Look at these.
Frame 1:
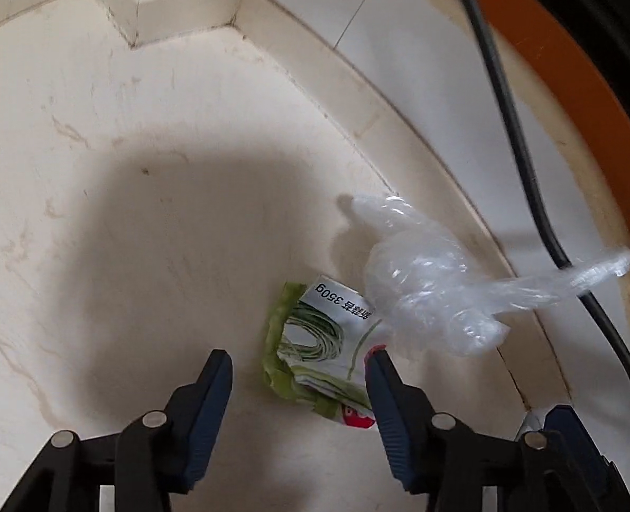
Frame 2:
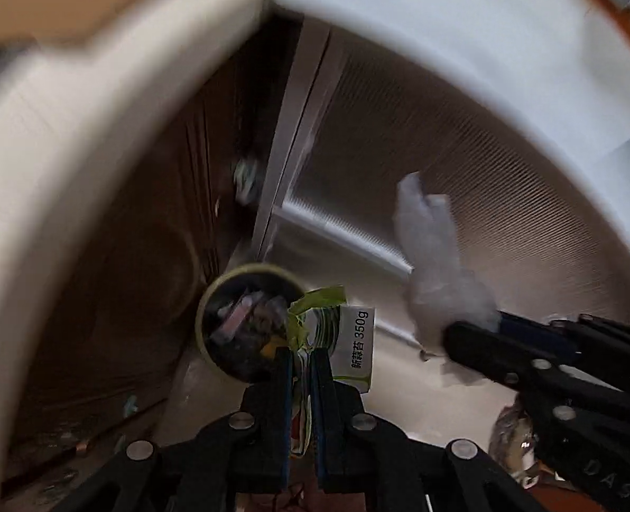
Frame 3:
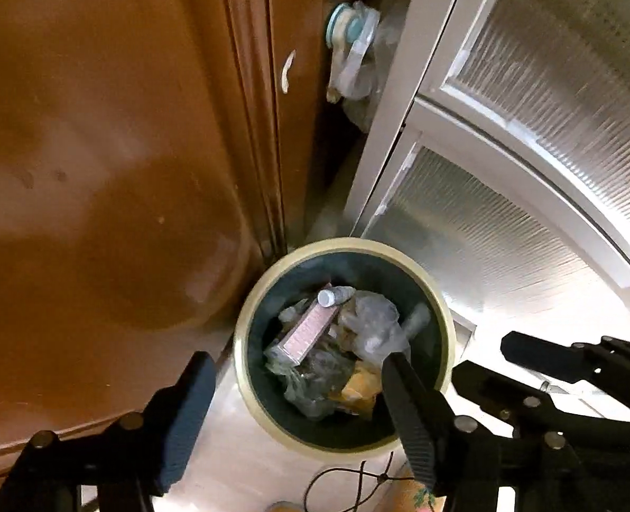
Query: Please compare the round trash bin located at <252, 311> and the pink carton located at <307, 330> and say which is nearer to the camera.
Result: the round trash bin
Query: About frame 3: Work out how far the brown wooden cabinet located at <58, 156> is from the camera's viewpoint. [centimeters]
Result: around 6.5 centimetres
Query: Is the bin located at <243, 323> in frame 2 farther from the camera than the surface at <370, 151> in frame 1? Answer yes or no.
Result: yes
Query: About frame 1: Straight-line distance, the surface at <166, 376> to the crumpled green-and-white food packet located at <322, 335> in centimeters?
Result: around 6.4 centimetres
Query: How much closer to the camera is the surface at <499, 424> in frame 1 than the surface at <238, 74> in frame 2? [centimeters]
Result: 6.2 centimetres
